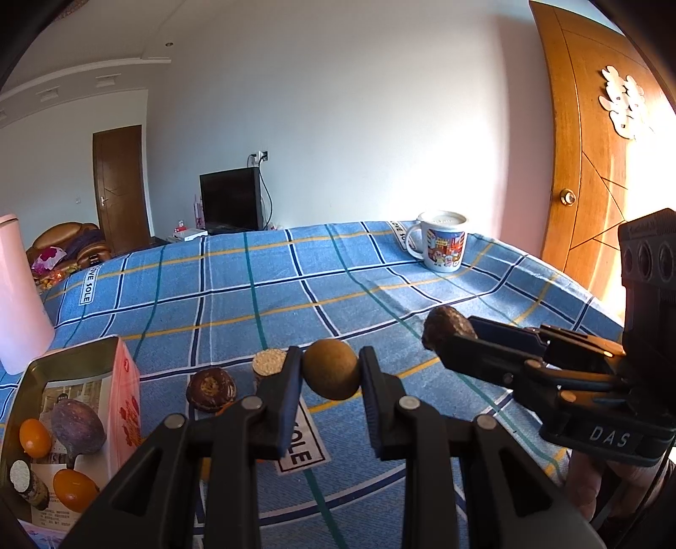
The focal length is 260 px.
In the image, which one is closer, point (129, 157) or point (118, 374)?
point (118, 374)

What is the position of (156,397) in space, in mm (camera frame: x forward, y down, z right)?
(181, 99, -159)

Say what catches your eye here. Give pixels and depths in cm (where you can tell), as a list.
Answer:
- blue checked cloth (237, 296): 35.2 cm
- open tin box (76, 359)
- dark brown round fruit (211, 390): 17.6 cm
- purple fruit (78, 427)
- round greenish-brown fruit (331, 368): 10.4 cm
- printed mug (444, 245): 41.4 cm

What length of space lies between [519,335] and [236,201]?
1.800m

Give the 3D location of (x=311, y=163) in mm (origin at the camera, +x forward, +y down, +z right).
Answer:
(1384, -734, -114)

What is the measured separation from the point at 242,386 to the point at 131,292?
27.9 cm

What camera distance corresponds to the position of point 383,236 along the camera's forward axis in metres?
0.498

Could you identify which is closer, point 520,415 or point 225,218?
point 520,415

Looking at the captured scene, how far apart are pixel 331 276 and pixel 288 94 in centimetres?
149.8

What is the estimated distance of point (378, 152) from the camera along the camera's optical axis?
3.715ft

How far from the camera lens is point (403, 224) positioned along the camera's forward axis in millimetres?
538

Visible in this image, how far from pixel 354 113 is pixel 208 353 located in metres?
1.325

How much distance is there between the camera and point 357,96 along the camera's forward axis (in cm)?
105.3

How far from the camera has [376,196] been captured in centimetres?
123.6

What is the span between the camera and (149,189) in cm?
319.3

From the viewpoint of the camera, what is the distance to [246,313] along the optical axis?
316 mm

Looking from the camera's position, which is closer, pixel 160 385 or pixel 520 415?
pixel 520 415

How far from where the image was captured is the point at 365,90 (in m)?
1.014
